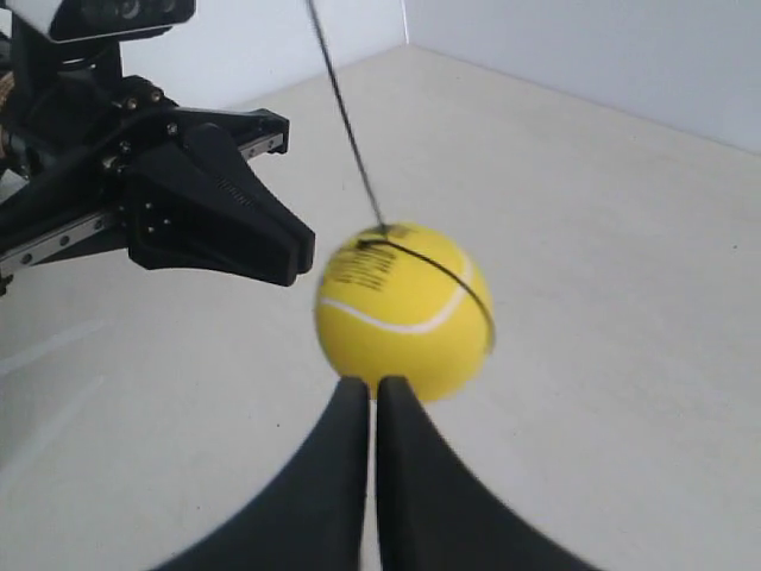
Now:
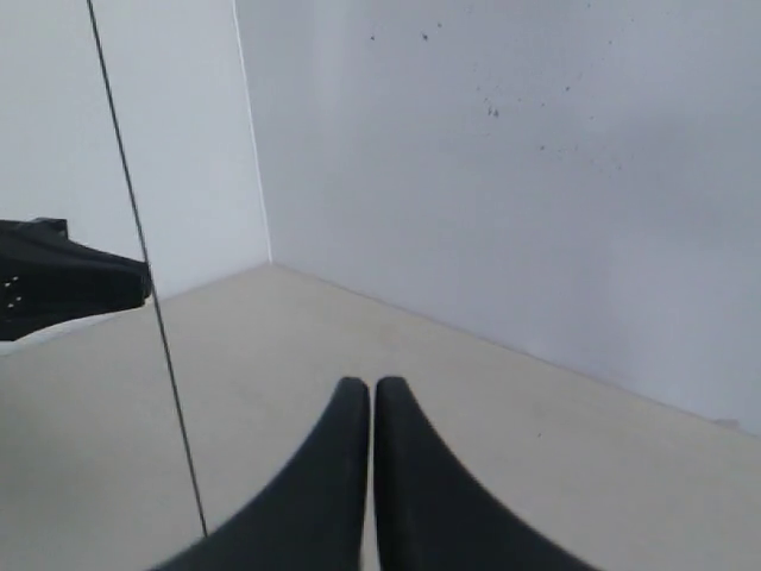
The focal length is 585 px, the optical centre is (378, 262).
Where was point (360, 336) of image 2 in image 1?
[507, 124]
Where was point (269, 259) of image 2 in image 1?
[405, 40]
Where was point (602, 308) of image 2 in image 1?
out of view
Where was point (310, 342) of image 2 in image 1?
[447, 130]
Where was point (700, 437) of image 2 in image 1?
out of view
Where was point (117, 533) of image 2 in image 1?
[229, 314]
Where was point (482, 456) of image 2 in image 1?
[652, 266]
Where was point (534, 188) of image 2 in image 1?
out of view
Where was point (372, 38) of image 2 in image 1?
out of view
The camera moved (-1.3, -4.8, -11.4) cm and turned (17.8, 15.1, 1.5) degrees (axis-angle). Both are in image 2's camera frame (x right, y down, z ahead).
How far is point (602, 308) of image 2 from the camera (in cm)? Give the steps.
Match in image 1: out of view, so can't triangulate
Depth by eye ~ 71.0 cm
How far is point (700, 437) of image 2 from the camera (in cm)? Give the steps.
Match in image 1: out of view, so can't triangulate
Depth by eye ~ 61.9 cm
